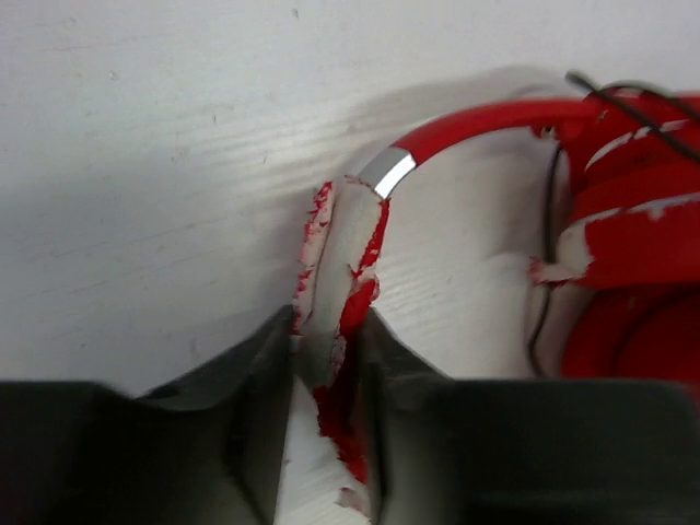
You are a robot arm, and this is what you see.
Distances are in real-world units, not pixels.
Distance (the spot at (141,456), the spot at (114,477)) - 5 mm
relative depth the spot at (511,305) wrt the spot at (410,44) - 32 mm
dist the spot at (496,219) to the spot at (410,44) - 75 mm
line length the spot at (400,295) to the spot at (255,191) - 67 mm
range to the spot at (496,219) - 175 mm
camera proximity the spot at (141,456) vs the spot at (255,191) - The spot at (141,456)
